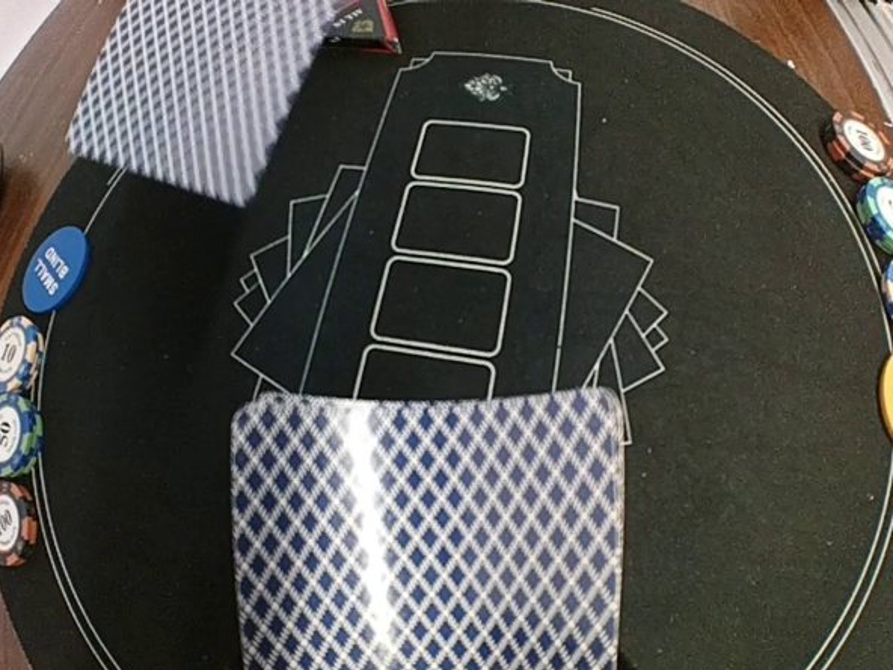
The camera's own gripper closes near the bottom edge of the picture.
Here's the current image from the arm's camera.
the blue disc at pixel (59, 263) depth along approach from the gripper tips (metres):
0.15
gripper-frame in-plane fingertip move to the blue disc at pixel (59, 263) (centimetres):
19 to the left; 5 up
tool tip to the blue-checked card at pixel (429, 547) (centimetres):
4
